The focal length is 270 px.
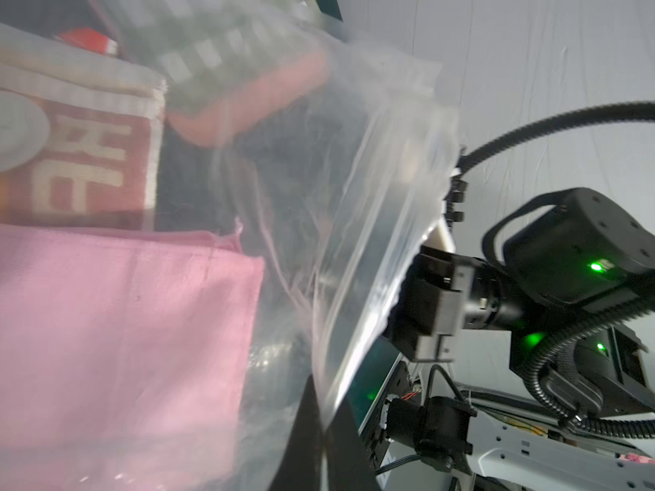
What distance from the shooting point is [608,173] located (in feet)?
1.481

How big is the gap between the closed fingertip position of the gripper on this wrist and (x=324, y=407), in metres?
0.019

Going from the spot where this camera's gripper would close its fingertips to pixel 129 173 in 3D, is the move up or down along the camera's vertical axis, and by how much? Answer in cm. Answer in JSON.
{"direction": "up", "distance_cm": 9.8}

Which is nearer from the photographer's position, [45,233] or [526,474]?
[45,233]

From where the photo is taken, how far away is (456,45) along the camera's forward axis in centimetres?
48.7

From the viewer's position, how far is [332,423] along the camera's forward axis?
2.90 inches

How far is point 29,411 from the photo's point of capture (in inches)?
5.41

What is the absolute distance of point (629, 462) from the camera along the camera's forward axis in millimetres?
330

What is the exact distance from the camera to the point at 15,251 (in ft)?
0.454

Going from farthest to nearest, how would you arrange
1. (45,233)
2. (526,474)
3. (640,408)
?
(526,474), (640,408), (45,233)

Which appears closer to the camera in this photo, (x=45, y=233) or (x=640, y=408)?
(x=45, y=233)

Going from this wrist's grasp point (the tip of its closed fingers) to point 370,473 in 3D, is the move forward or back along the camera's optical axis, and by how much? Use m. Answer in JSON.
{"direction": "back", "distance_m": 0.036}

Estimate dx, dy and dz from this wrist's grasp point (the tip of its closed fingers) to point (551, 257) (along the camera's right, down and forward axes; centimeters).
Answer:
(14.5, -4.1, 8.3)

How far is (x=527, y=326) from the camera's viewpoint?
0.209m

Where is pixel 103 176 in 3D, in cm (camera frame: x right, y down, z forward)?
(-15.6, -4.5, 18.7)

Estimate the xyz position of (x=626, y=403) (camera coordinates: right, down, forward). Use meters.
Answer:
(0.210, 0.104, 0.199)

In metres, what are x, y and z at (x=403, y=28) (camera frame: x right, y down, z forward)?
(0.144, -0.389, 0.519)

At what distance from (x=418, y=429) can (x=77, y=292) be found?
49.2 cm

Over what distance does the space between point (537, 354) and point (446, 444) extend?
29.5 cm

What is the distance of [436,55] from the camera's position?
509mm

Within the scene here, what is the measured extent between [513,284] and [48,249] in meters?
0.296

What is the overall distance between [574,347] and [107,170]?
0.357m

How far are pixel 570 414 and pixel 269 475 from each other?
0.251 m

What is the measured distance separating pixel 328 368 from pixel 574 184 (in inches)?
23.20

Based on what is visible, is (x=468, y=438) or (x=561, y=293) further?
(x=468, y=438)

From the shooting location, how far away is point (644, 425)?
19.9 centimetres

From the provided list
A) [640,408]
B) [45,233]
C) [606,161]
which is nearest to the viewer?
[45,233]
